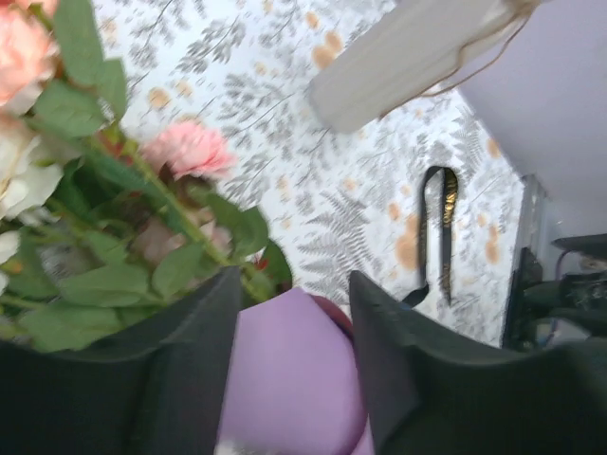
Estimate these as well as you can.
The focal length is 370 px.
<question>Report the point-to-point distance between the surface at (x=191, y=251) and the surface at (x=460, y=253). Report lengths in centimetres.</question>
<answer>About 43.7 centimetres.</answer>
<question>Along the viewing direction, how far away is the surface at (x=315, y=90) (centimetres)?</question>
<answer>42.5 centimetres, roughly.</answer>
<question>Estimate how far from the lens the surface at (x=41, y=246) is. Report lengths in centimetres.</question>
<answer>The depth is 21.5 centimetres.</answer>
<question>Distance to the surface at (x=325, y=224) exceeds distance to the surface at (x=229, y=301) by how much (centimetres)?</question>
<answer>The gap is 27.6 centimetres.</answer>
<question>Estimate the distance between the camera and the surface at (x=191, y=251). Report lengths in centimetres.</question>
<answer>I'd estimate 24.5 centimetres.</answer>
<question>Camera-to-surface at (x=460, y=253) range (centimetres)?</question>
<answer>Maybe 55.0 centimetres.</answer>
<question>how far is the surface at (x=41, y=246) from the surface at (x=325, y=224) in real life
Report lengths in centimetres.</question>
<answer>roughly 26.3 centimetres</answer>
